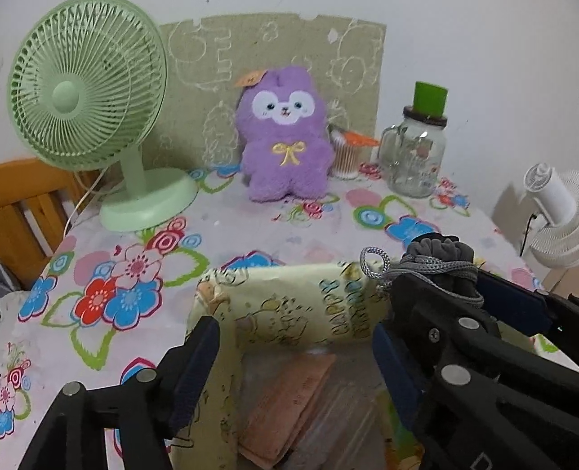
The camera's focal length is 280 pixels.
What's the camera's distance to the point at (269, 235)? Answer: 34.0 centimetres
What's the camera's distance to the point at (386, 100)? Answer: 45.5 centimetres
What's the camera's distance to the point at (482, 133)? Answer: 49.9 centimetres
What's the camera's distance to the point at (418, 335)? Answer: 8.3 centimetres
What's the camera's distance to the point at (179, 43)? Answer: 35.3 centimetres
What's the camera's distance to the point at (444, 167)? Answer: 55.1 centimetres
